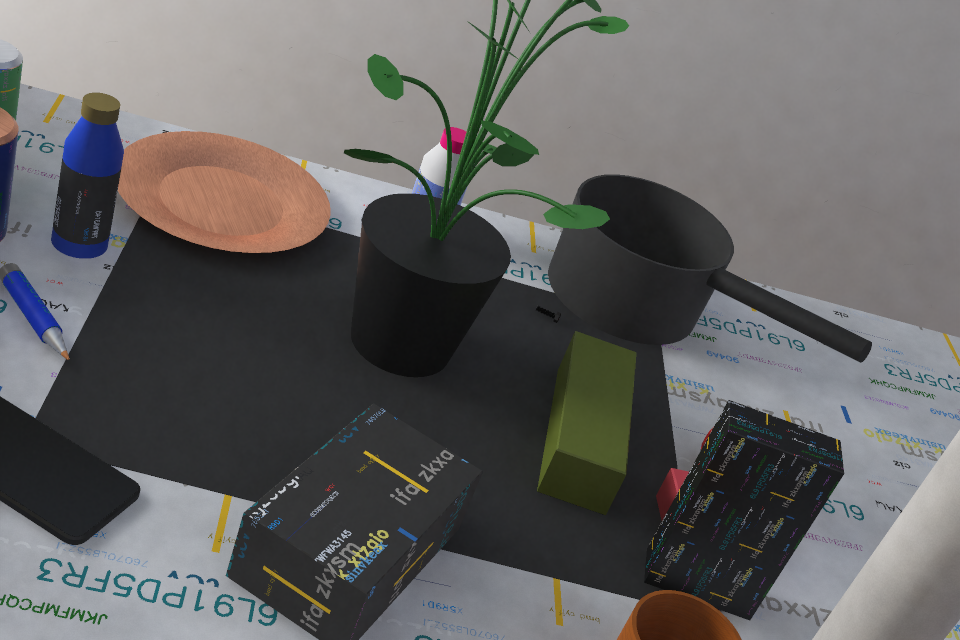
Q: Which sits closer to the camera, the bottle at column 89, row 180 or the box at column 352, row 525, in this frame? Reply in plain English.
A: Looks like the box.
Q: Which one is closer up, the surface at column 327, row 603 or the marker at column 33, row 308? Reply in plain English.
A: Looks like the surface at column 327, row 603.
Q: Give the depth of the plate at column 223, row 192 relative to the camera. (in cm) Reply in plain English.
A: About 125.9 cm from the camera.
Q: What's the z-distance of the surface at column 738, row 82 from the camera (cm)? Reply in plain English.
A: The depth is 158.0 cm.
Q: Which is nearer in depth, the surface at column 106, row 327 or the surface at column 608, row 186? Reply in plain English.
A: Looks like the surface at column 106, row 327.
Q: Please tell me the depth of the surface at column 699, row 288 as seen from the camera. (in cm) Reply in plain English.
A: Roughly 125.6 cm from the viewpoint.
Q: Say whether the surface at column 357, row 546 is located less than 63 cm from the camera that shot this. (yes/no)
A: No.
